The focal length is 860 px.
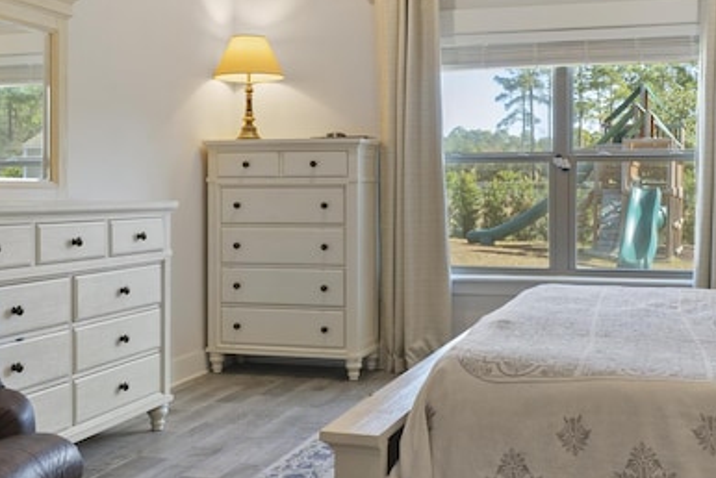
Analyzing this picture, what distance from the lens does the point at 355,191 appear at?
4753mm

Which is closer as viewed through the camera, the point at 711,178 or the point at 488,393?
the point at 488,393

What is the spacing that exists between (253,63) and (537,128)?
170 cm

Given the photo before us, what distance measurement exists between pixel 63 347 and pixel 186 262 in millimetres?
1767

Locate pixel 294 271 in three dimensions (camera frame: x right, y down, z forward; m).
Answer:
(-0.36, 0.18, 4.87)

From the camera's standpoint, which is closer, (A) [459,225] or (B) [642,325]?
(B) [642,325]

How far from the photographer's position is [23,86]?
3.61m

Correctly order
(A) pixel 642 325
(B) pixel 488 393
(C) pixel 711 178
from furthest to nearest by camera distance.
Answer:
(C) pixel 711 178 → (A) pixel 642 325 → (B) pixel 488 393

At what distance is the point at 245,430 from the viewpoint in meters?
3.80

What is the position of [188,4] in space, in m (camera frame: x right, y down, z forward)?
(-0.95, -1.31, 4.86)

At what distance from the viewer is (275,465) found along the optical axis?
3269mm

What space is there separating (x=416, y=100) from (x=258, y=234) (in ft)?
3.90

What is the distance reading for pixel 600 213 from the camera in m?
4.92

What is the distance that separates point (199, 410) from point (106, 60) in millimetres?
1731

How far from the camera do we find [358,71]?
204 inches

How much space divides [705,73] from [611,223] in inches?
38.9

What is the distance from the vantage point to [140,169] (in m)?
4.45

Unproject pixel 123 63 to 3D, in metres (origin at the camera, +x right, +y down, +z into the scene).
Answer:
(-1.15, -0.86, 4.29)

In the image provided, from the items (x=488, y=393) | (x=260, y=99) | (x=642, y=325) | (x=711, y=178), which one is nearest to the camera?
(x=488, y=393)

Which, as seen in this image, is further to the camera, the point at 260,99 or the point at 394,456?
the point at 260,99

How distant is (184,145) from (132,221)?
137 centimetres

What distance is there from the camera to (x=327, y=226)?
15.7 feet

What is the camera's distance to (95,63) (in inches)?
160
